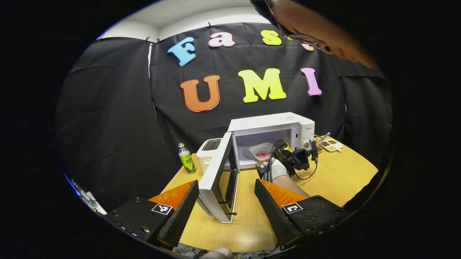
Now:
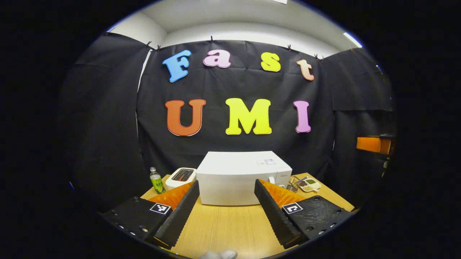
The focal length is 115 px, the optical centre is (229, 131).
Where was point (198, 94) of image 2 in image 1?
[211, 71]
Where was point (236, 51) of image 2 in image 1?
[236, 31]
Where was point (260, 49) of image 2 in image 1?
[258, 28]
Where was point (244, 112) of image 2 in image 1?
[257, 80]
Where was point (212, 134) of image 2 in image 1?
[231, 104]
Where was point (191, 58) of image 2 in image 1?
[195, 42]
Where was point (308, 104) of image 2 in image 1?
[314, 71]
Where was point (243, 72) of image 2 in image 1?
[248, 48]
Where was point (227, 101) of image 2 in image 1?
[239, 73]
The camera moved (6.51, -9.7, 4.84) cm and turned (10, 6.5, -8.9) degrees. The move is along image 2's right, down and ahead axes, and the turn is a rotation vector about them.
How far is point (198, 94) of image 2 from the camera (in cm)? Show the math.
Same point in image 1: (211, 71)
Lens distortion: too large to triangulate
Depth by eye: about 77.2 cm
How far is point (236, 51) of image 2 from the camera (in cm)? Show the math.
Same point in image 1: (236, 31)
Lens distortion: too large to triangulate
Depth by eye: about 75.8 cm
